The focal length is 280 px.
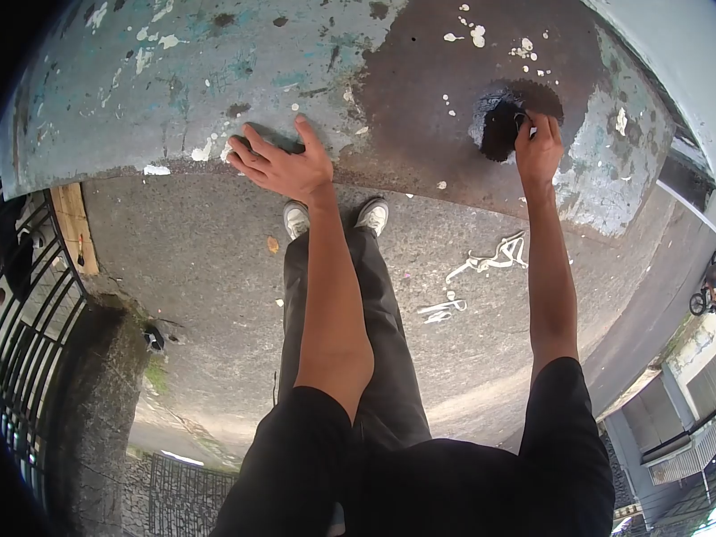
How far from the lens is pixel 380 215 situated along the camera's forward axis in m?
1.023

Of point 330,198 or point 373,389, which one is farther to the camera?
point 373,389

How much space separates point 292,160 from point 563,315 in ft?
1.385

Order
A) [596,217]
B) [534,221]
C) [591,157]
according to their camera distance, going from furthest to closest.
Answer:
[596,217] > [591,157] > [534,221]

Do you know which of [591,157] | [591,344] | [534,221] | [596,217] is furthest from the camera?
[591,344]

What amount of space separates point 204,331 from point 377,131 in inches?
59.65

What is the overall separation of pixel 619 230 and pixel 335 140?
819mm

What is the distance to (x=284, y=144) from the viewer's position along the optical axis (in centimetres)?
36.0

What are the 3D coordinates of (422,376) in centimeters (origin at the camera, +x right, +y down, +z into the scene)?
(48.7, 83.9, 197.5)

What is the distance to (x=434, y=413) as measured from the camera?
2.715 meters

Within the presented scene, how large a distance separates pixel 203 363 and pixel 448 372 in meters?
1.864

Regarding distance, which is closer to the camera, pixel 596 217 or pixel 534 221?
pixel 534 221

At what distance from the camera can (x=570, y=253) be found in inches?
52.61

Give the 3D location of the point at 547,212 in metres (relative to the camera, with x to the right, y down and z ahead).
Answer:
(0.274, -0.085, 0.326)

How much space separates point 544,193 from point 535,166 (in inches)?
1.72

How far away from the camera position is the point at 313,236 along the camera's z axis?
0.351 m

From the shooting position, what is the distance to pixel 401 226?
43.30 inches

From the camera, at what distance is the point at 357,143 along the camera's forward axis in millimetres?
372

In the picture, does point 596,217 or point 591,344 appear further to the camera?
point 591,344

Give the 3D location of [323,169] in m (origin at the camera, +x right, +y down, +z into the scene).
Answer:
(-0.051, -0.140, 0.372)

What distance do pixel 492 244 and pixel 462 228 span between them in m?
0.220

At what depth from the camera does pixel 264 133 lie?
34.7 centimetres

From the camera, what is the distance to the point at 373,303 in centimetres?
73.0
